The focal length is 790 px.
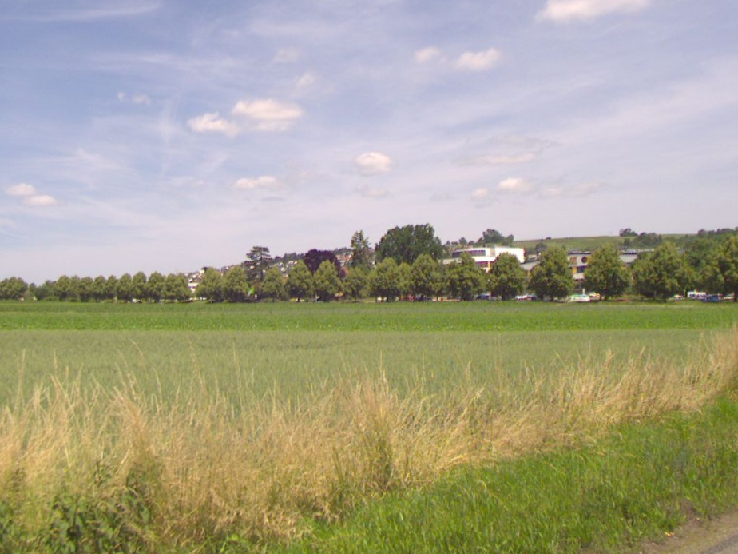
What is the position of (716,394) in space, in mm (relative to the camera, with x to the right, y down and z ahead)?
(4018, 1331, 10007)

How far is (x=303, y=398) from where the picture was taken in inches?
403

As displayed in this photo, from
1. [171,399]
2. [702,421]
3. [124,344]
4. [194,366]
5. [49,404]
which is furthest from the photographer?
[124,344]

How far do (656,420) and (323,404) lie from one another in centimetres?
355

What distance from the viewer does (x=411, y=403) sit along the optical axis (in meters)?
9.18

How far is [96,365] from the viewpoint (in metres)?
15.5

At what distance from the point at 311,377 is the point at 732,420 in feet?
21.4

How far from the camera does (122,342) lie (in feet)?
68.5

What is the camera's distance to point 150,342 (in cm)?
2133

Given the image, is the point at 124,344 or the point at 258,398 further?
the point at 124,344

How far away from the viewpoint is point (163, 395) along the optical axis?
33.6ft

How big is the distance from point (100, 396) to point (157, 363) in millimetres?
6366

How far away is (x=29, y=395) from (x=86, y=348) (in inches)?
355

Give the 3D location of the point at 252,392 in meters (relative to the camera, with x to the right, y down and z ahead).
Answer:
(-1.65, 1.56, 10.98)

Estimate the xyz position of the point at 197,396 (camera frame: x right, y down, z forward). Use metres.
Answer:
(-2.26, 1.51, 10.18)

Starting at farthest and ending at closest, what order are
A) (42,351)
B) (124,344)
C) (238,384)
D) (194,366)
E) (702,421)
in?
1. (124,344)
2. (42,351)
3. (194,366)
4. (238,384)
5. (702,421)

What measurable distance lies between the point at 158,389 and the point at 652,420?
20.6 feet

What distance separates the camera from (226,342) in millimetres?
22161

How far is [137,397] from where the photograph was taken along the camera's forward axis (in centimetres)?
991

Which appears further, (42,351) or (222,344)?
(222,344)

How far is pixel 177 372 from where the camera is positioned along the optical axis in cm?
1352

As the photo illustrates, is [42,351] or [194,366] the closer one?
[194,366]

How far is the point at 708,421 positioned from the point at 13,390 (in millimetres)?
8645
